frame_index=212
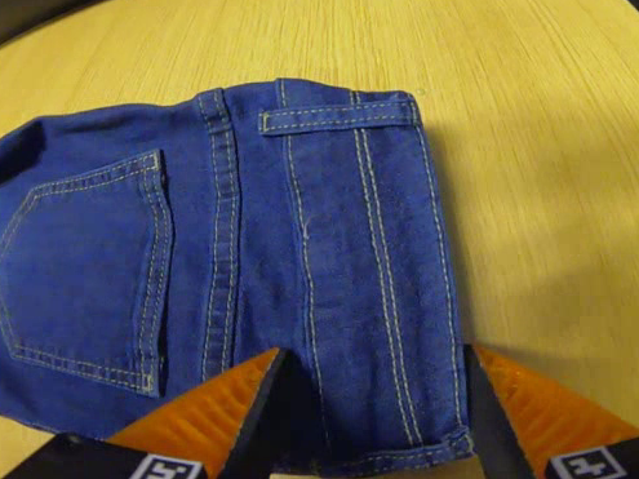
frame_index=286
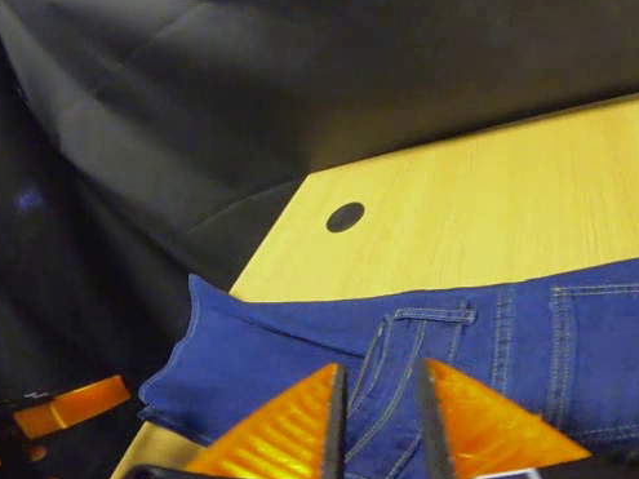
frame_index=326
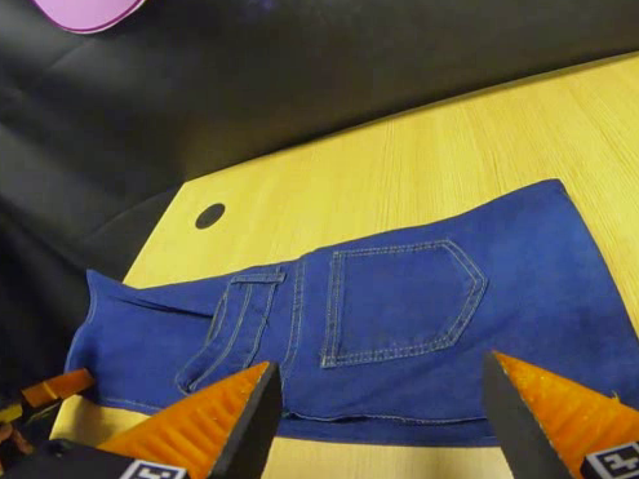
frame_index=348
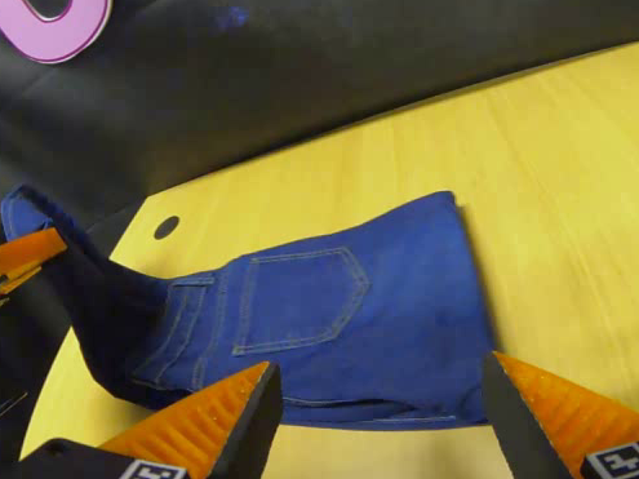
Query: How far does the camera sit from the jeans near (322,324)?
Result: 13.3 inches
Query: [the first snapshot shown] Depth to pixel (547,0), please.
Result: 6.9 inches
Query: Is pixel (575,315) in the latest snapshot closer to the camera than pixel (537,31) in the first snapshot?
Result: No
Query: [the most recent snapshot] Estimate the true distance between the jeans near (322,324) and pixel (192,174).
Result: 20.5 inches
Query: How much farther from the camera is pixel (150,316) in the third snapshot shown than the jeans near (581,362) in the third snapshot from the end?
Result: 11.6 inches
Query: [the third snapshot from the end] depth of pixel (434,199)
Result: 18.6 inches
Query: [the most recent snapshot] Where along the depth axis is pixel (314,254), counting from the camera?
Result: 15.7 inches
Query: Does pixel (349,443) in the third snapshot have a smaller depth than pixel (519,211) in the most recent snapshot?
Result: Yes
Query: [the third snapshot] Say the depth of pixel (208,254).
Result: 22.7 inches
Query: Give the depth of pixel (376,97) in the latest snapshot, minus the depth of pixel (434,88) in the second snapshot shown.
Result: 4.7 inches
